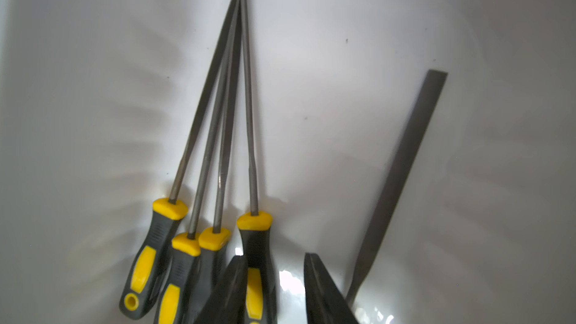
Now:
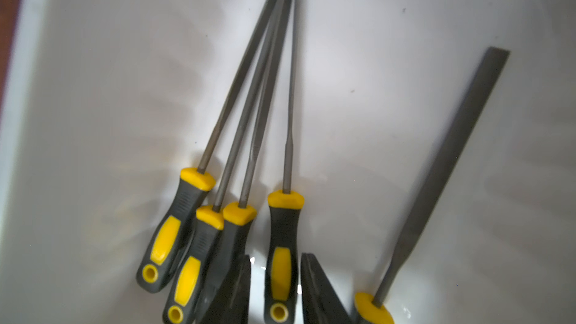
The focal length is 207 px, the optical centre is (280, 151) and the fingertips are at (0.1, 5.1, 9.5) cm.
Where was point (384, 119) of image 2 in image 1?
[338, 141]
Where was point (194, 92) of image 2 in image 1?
[159, 128]
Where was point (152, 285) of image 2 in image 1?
[134, 312]
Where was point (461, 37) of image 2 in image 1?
[401, 61]
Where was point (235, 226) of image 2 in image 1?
[211, 252]
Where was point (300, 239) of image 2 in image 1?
[272, 258]
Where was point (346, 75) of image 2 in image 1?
[300, 103]
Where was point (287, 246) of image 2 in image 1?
[258, 267]
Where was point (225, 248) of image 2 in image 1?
[204, 273]
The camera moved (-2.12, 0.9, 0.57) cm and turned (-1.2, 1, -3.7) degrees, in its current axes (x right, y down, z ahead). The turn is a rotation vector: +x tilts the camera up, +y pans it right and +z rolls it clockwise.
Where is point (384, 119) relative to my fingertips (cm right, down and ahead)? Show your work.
In image 1: (338, 141)
Lens distortion: small
Without the rotation = (338, 141) rotated by (1.2, -1, 3.7) degrees = (335, 140)
Parallax in x = 335 - 384 = -49 px
Pixels from centre = 335 - 280 = 55 px
Depth = (focal length * move right - pixels from centre * move ahead) / parallax = (207 * (-2.12) - 55 * 0.57) / (-49) = (-438.84 - 31.35) / (-49) = -470.19 / (-49) = 9.6 cm
Right of the camera = (x - centre x) * depth / focal length = (384 - 280) * 9.6 / 207 = 4.8 cm
Down from the camera = (y - centre y) * depth / focal length = (119 - 151) * 9.6 / 207 = -1.5 cm
Offset = (right, down, depth) - fingertips = (4.8, -1.5, 9.6) - (0.1, 5.1, 9.5) = (4.7, -6.6, 0.1) cm
Is that point where the fingertips would close? no
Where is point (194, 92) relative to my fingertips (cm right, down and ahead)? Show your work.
In image 1: (159, 128)
Lens distortion: small
Without the rotation = (159, 128) rotated by (1.2, -1, 3.7) degrees = (156, 115)
Parallax in x = 156 - 194 = -38 px
Pixels from centre = 156 - 280 = -124 px
Depth = (focal length * move right - pixels from centre * move ahead) / parallax = (207 * (-2.12) - (-124) * 0.57) / (-38) = (-438.84 - (-70.68)) / (-38) = -368.16 / (-38) = 9.7 cm
Right of the camera: about -4.0 cm
Down from the camera: about -2.6 cm
Offset = (right, down, depth) - fingertips = (-4.0, -2.6, 9.7) - (0.1, 5.1, 9.5) = (-4.1, -7.7, 0.2) cm
Is that point where the fingertips would close? no
